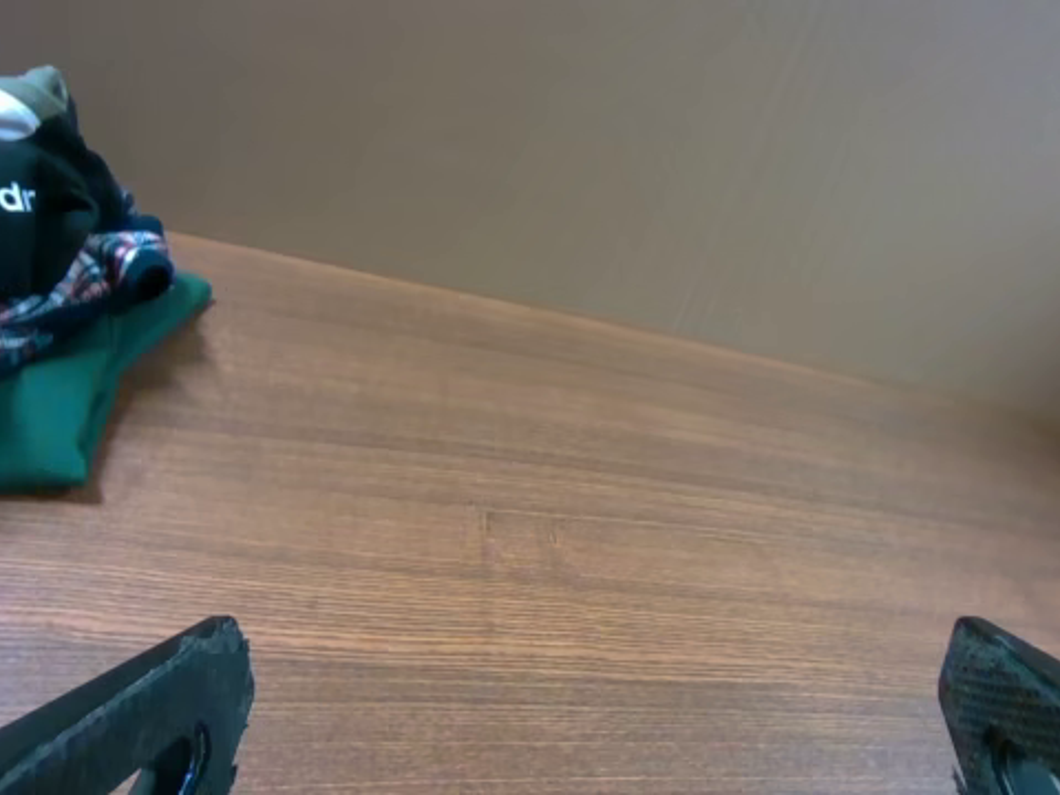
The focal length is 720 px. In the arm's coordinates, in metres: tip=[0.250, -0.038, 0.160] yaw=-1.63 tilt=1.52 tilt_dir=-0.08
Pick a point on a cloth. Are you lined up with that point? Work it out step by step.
Cloth: at (5, 440)
Spot straight below the gripper: below the image
Gap right in the image ≈ -0.206 m
Gap up in the image ≈ 0.176 m
Image right, in the arm's axes = (cos(yaw), sin(yaw)) = (cos(-1.63), sin(-1.63)) = (-0.059, -0.998)
Image up, in the arm's axes = (-sin(yaw), cos(yaw)) = (0.998, -0.059)
Move = gap right × image right + gap up × image up = -0.206 × (-0.059, -0.998) + 0.176 × (0.998, -0.059) = (0.188, 0.195) m
Target = tip + move = (0.250, -0.038) + (0.188, 0.195) = (0.438, 0.157) m
Distance to move = √(0.188² + 0.195²) = 0.271 m
Lined up (within 0.02 m)? 0.271 ≥ 0.02, so no
